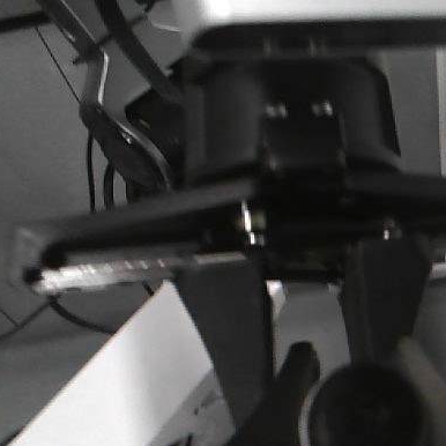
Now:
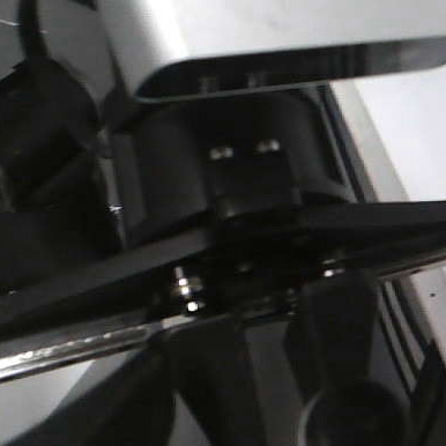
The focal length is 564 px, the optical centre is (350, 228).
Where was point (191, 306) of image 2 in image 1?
moved
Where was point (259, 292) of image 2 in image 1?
moved
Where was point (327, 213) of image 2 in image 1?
moved
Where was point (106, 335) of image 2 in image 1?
moved
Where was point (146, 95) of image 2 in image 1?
moved
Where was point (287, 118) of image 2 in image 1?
moved
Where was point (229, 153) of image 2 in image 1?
moved
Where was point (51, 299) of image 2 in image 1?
moved
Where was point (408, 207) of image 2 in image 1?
moved
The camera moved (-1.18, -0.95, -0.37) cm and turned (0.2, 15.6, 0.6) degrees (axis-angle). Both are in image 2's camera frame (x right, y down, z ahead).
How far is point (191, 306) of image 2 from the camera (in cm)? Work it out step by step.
Same point in image 1: it moved, so can't triangulate
Estimated depth ≈ 15.3 cm
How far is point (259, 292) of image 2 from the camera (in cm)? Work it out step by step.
Same point in image 1: it moved, so can't triangulate
Estimated depth ≈ 15.5 cm
